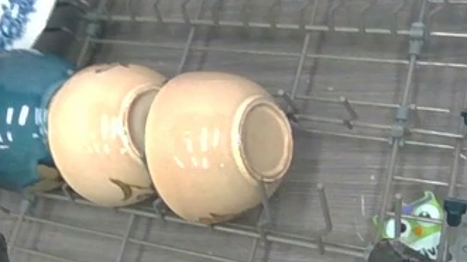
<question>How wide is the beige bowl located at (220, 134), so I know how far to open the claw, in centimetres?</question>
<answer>Around 10.4 centimetres.</answer>
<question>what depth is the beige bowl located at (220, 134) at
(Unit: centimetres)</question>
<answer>Around 40.4 centimetres.</answer>
